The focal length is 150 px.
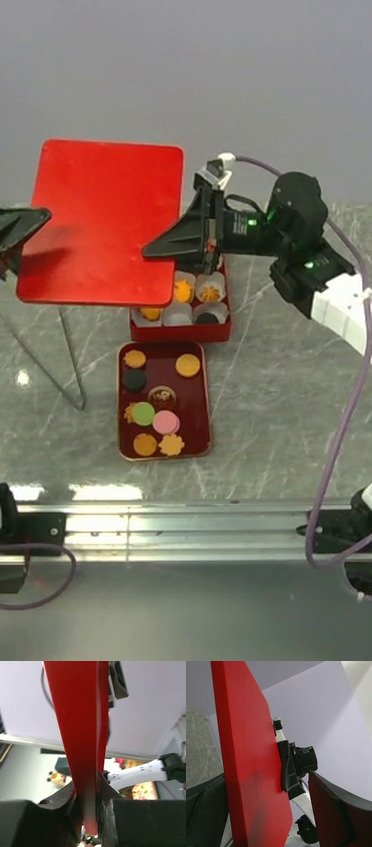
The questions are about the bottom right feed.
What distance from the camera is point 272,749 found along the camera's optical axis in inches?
10.80

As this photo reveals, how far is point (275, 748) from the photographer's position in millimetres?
306

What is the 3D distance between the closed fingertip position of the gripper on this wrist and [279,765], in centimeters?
15.0

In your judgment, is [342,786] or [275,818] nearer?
[275,818]

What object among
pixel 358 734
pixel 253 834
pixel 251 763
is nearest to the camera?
pixel 253 834

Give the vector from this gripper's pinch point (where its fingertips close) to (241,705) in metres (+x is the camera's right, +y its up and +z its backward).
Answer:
(-0.033, 0.070, -0.011)

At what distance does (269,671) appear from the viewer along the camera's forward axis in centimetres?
77.6

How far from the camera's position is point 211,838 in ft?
0.312

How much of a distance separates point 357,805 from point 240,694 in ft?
0.504

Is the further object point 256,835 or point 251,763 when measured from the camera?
point 251,763

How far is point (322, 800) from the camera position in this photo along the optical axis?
10.2 centimetres

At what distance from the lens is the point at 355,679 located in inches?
34.86

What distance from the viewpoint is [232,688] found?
0.145 m

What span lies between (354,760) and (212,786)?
0.912 meters

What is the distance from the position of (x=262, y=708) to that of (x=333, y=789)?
0.207 m

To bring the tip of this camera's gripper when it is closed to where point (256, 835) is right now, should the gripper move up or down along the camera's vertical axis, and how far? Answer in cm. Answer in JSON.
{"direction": "down", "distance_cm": 5.1}

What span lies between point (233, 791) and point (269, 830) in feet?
0.245

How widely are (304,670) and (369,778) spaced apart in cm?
73.7

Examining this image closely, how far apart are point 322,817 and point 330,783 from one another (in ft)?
0.078

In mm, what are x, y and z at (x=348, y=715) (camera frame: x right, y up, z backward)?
(400, 220, -872)

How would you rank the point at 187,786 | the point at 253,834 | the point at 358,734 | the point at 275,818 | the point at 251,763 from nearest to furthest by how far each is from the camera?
the point at 253,834 → the point at 251,763 → the point at 275,818 → the point at 187,786 → the point at 358,734

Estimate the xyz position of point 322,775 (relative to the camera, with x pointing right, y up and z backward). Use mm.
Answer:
(259, -127, -893)

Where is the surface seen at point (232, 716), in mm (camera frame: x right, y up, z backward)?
(-40, 32, -131)

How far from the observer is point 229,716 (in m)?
0.127

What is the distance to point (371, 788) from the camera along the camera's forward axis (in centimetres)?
86.6

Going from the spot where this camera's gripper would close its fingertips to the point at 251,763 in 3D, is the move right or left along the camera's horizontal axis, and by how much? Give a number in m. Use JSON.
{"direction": "left", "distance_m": 0.021}
